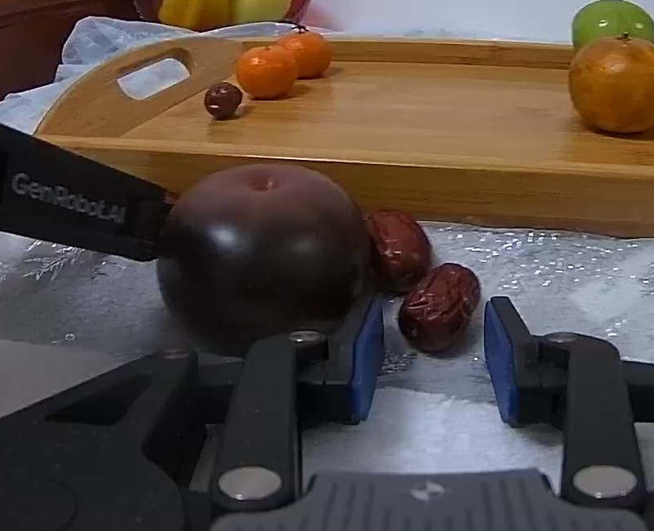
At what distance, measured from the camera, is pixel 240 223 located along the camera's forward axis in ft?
0.518

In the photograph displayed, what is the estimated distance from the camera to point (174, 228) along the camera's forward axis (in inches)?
6.47

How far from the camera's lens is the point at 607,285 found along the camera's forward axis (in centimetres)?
17.7

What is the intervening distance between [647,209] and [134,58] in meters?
0.306

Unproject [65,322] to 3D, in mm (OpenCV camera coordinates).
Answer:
(-88, 22, 191)

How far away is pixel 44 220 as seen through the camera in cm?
11.5

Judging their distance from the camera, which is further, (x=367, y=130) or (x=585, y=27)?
(x=585, y=27)

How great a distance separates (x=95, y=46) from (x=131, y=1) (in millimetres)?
168

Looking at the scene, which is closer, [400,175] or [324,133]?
[400,175]

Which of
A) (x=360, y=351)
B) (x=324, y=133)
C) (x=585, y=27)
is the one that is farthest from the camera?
(x=585, y=27)

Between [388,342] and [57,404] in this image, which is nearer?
[57,404]

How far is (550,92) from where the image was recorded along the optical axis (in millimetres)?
338

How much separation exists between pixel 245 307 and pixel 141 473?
0.092m

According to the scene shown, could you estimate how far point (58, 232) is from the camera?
0.393ft

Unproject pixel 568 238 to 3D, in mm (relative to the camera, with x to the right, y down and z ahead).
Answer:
(83, -8, 198)

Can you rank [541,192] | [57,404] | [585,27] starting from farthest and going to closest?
[585,27], [541,192], [57,404]

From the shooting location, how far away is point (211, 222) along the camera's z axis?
0.160 metres

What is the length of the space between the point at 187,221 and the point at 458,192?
94mm

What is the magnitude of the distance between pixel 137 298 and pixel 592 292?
0.485 ft

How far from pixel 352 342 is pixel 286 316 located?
0.046 meters

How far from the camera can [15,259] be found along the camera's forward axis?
0.227 metres

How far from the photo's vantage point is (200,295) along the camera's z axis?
0.517 feet

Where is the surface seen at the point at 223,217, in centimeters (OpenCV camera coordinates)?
(-2.7, -1.2, 16.0)
